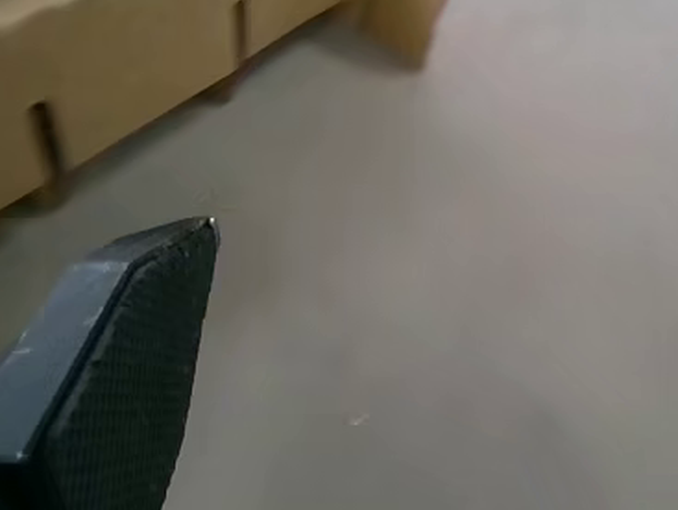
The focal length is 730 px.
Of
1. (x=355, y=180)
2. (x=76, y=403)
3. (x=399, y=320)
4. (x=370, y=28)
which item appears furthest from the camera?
(x=370, y=28)

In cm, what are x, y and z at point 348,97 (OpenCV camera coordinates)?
(0.2, -3.5, 15.9)

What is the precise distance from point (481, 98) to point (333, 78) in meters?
0.035

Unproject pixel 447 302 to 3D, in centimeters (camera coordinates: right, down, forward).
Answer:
(1.9, 0.8, 12.6)

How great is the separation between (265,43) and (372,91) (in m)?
0.026

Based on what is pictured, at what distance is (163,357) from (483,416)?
0.053 meters

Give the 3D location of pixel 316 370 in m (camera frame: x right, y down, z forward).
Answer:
(-0.003, 0.017, 0.113)

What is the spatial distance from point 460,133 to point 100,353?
0.351 feet

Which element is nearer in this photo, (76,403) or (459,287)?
(76,403)

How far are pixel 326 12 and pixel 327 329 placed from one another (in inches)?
3.65

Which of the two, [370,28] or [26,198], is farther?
[370,28]

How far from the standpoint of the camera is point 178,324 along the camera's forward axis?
0.087 metres

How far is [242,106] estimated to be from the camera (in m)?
0.152

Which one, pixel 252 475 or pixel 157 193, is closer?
pixel 252 475

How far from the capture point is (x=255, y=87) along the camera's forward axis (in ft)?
0.513

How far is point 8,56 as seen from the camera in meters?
0.107

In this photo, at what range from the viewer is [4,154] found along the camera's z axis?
11.6 cm

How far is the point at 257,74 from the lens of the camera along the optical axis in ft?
0.523

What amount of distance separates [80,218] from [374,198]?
0.172ft

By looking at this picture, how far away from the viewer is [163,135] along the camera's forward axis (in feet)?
0.468

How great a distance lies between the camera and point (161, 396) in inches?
3.24

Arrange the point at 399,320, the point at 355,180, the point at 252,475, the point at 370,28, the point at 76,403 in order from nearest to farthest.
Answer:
the point at 76,403 < the point at 252,475 < the point at 399,320 < the point at 355,180 < the point at 370,28

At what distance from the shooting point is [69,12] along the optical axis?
111 mm
